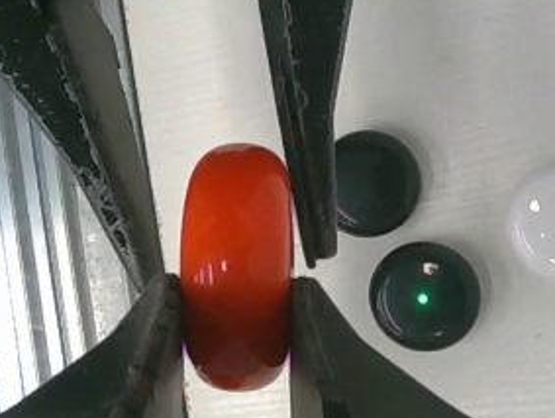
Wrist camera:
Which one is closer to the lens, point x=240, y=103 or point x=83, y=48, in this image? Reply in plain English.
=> Going with point x=83, y=48.
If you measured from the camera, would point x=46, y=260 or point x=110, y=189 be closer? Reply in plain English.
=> That's point x=110, y=189.
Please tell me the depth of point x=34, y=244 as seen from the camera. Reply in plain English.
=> Point x=34, y=244 sits about 41.1 cm away.
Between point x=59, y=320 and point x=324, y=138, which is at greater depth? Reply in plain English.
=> My answer is point x=59, y=320.
